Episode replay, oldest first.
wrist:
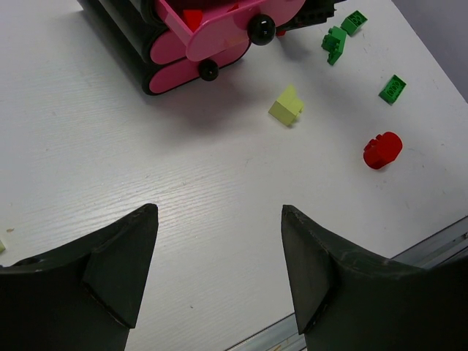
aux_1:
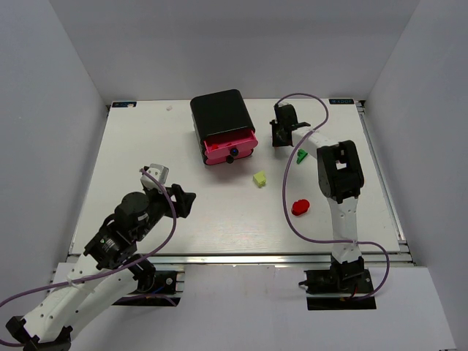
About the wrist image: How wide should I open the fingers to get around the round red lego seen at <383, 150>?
Roughly 4.7cm
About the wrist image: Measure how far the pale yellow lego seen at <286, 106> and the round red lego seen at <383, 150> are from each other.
Roughly 17.3cm
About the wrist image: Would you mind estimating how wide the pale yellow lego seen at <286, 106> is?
Roughly 4.2cm
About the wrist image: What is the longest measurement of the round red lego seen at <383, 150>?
Roughly 6.8cm
